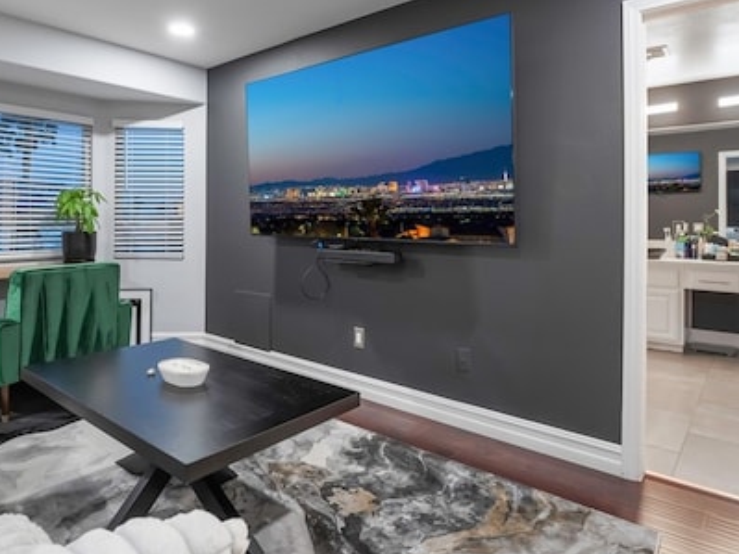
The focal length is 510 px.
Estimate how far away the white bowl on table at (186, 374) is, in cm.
208.0
